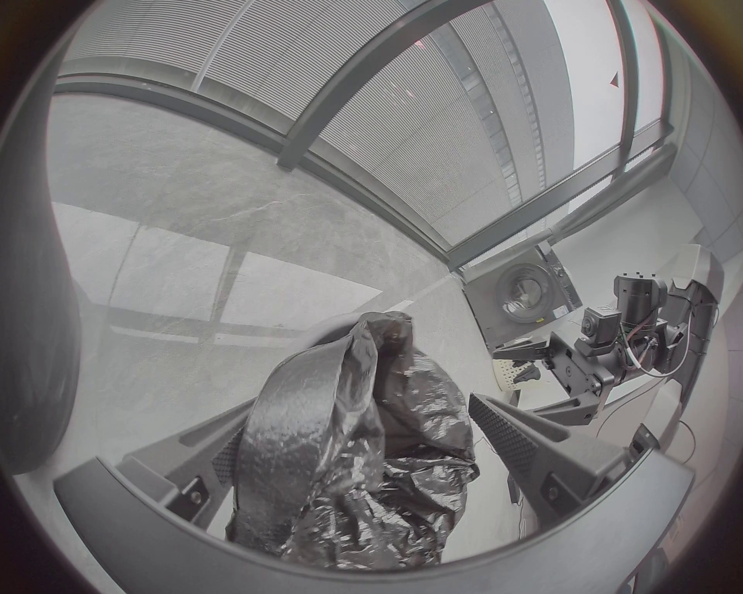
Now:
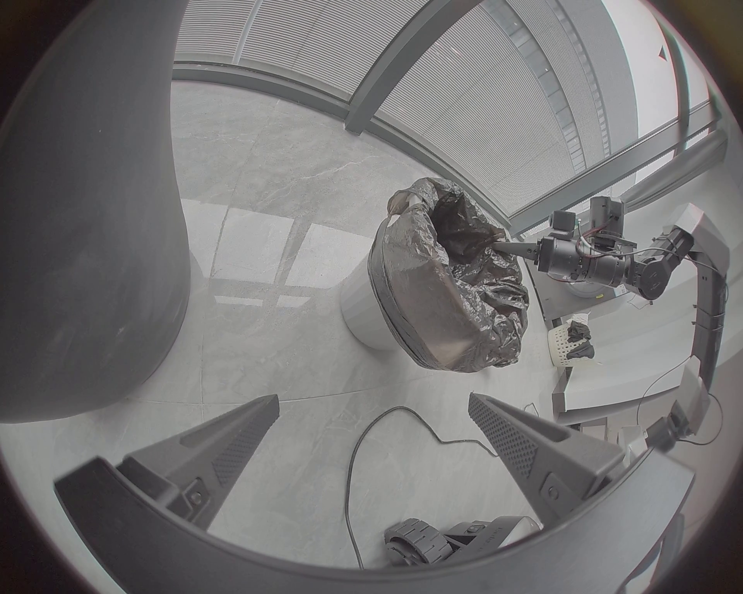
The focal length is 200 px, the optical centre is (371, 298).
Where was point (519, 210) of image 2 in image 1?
[457, 244]
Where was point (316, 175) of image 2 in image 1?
[230, 217]
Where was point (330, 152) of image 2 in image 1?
[252, 189]
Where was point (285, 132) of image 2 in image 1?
[206, 166]
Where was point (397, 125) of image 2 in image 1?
[334, 162]
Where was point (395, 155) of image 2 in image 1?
[329, 193]
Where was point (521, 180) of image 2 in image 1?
[459, 216]
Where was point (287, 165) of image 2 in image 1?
[198, 204]
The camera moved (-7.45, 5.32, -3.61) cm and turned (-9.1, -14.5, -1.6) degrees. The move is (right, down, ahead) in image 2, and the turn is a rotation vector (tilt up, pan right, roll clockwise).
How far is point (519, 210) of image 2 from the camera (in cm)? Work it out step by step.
Same point in image 1: (457, 244)
Lens distortion: too large to triangulate
Depth by eye ≈ 125.5 cm
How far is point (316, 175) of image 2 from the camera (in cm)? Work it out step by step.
Same point in image 1: (230, 217)
Lens distortion: too large to triangulate
Depth by eye ≈ 44.4 cm
